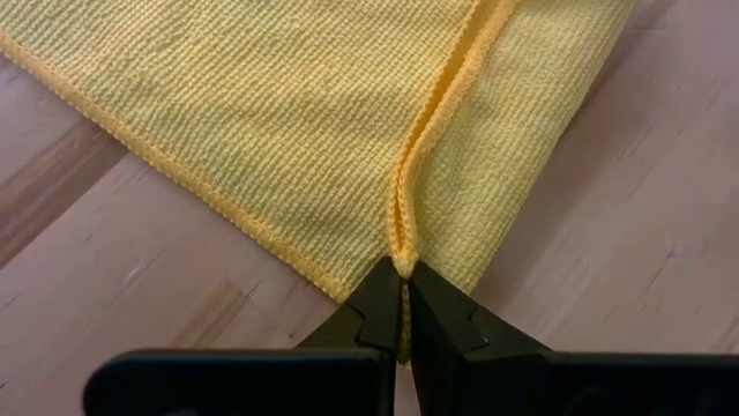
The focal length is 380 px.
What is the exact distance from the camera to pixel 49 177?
0.107m

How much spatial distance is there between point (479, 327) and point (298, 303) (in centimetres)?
5.9

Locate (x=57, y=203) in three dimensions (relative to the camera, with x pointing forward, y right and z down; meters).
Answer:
(0.106, -0.091, -0.002)

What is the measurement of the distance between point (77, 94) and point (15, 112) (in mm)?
21

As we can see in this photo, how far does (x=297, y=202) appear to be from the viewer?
10.6 cm

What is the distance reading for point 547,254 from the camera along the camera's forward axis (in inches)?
4.65

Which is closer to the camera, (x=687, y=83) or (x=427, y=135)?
(x=427, y=135)

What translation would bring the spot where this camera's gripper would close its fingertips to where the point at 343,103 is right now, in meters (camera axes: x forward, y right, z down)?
(0.002, -0.019, -0.051)

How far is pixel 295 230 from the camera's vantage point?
0.106 meters

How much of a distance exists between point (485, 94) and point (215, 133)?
8.1 cm

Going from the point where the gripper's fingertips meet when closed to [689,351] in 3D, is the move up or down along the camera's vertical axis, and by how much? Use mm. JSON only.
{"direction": "down", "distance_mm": 26}

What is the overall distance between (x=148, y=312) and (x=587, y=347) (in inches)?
5.18

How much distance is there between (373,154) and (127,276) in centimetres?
7.9

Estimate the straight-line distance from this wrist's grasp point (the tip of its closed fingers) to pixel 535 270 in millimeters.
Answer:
42

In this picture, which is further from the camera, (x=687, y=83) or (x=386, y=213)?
(x=687, y=83)

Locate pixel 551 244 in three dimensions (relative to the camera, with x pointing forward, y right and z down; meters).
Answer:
(0.119, 0.057, 0.010)

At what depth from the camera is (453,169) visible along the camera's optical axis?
11.0cm

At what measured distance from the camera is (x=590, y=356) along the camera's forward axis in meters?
0.037

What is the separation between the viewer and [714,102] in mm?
130

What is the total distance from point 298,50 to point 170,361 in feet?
0.335

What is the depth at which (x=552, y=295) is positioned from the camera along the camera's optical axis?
116mm

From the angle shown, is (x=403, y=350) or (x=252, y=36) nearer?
(x=403, y=350)

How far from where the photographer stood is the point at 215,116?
0.354 feet

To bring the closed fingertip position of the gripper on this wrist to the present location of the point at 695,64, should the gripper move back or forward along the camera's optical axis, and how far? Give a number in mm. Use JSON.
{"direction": "forward", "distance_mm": 22}

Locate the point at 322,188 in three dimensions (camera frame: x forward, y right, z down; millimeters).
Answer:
(106, -14, -6)
